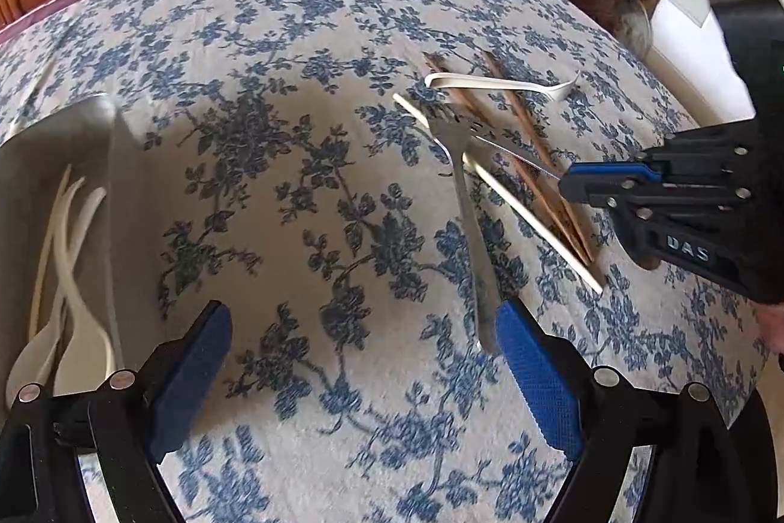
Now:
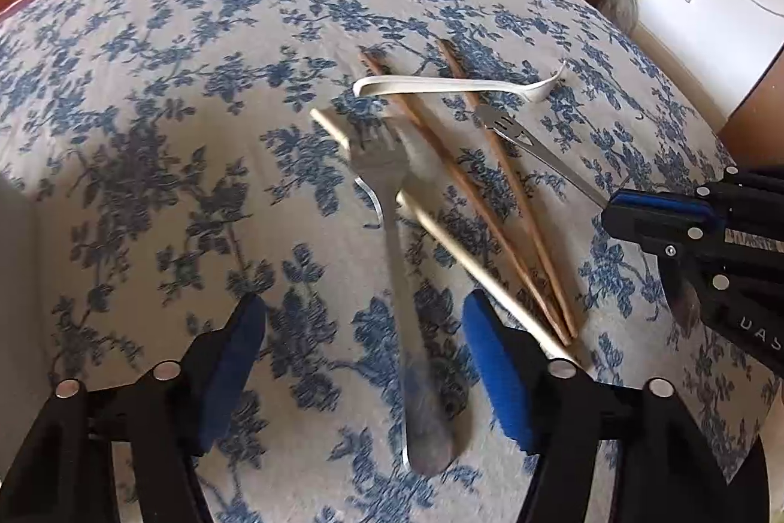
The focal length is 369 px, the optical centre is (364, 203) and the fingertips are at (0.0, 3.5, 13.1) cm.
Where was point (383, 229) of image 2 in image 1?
[453, 177]
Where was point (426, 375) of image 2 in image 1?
[490, 275]
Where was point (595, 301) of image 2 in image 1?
[605, 240]
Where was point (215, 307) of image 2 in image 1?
[328, 225]
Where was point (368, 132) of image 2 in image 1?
[438, 112]
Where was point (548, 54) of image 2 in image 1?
[566, 66]
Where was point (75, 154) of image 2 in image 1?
[184, 114]
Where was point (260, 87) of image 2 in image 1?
[349, 75]
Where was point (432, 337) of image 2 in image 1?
[491, 250]
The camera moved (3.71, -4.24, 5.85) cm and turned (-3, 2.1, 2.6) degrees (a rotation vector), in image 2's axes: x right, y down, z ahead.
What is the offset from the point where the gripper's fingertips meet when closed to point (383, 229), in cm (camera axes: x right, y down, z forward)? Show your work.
Same point in image 1: (453, 177)
Lens distortion: small
Corrected for the turn = (453, 177) rotated by (3, -2.1, -2.6) degrees = (438, 154)
Parallax in y = 154 - 229 = -75 px
Pixels from centre = 154 - 203 = -49 px
Depth = (focal length * move down - pixels from centre * move ahead) / parallax = (369 * (-4.24) - (-49) * 5.85) / (-75) = (-1564.56 - (-286.65)) / (-75) = -1277.91 / (-75) = 17.0 cm
Right of the camera = (x - centre x) * depth / focal length = (383 - 364) * 17.0 / 369 = 0.9 cm
Down from the camera = (y - centre y) * depth / focal length = (229 - 203) * 17.0 / 369 = 1.2 cm
Offset = (right, down, depth) - fingertips = (0.9, 1.2, 17.0) - (0.0, 3.5, 13.1) = (0.9, -2.3, 3.9) cm
Is that point where the fingertips would close? no
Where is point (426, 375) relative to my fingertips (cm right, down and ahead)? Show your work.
Same point in image 1: (490, 275)
Lens distortion: too large to triangulate
Depth ~ 13.4 cm
Right of the camera ~ 2.5 cm
Down from the camera ~ 6.8 cm
Offset = (right, down, depth) - fingertips = (2.5, 6.8, 13.4) - (0.0, 3.5, 13.1) = (2.5, 3.3, 0.3) cm
Is that point where the fingertips would close? no
